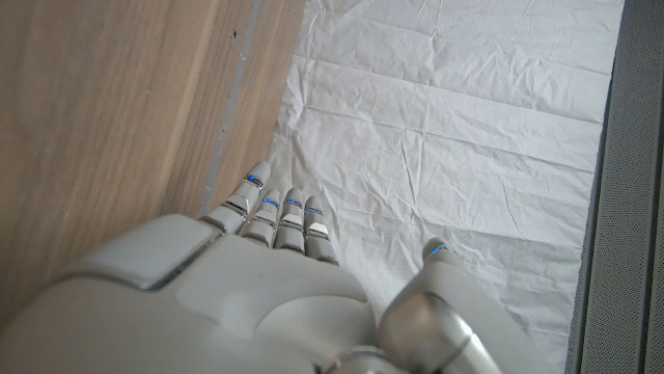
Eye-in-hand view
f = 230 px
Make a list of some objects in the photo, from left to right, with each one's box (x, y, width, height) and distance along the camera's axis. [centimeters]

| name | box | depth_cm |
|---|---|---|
| wooden panel | [206, 0, 98, 211] | 35.3 |
| white cloth sheet | [269, 0, 353, 372] | 57.1 |

